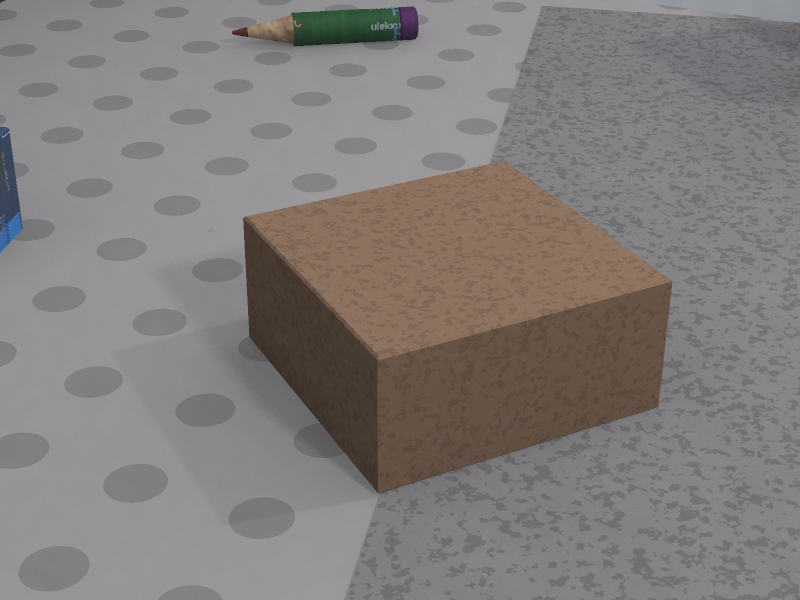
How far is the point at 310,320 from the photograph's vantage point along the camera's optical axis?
454mm

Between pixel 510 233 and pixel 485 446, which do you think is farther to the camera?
pixel 510 233

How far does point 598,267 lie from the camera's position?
1.509 feet

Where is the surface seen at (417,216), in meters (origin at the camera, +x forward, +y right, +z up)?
(0.491, 0.006, 0.028)

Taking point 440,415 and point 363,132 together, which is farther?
point 363,132

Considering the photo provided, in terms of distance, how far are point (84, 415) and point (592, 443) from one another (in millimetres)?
164

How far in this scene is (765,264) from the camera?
56.5 cm

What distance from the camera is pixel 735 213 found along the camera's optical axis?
0.604 metres

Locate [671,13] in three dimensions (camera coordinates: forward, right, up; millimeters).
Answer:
(827, 154, 163)

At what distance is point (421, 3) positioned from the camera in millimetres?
840

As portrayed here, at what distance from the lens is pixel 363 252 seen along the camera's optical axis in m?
0.468

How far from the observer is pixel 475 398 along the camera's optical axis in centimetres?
43.7

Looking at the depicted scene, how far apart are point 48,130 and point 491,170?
0.251 metres

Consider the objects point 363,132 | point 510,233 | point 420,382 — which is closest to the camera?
point 420,382

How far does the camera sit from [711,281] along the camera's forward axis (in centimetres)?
55.3

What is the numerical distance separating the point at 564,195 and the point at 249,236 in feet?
0.582

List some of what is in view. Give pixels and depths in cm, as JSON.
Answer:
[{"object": "box", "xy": [453, 319], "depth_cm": 43.1}]

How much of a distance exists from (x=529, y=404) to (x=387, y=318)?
0.177 ft
